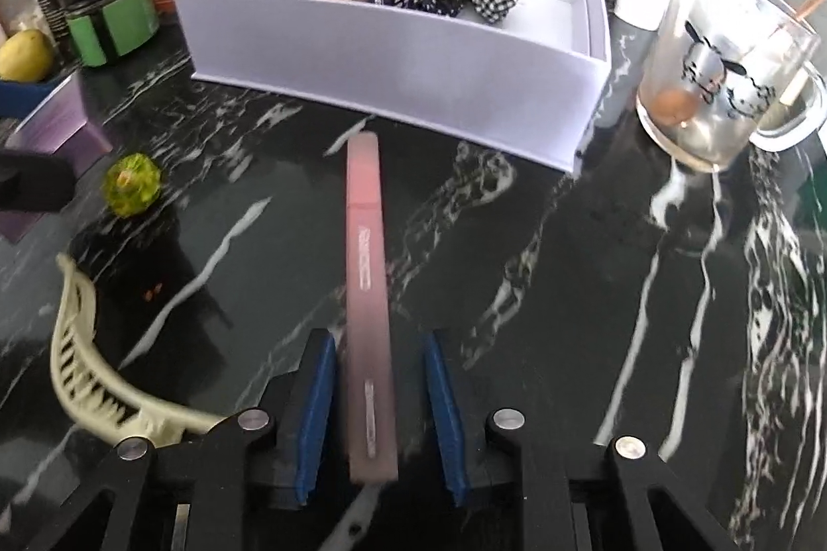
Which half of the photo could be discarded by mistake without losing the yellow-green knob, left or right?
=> right
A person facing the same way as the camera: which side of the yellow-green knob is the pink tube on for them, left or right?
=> right
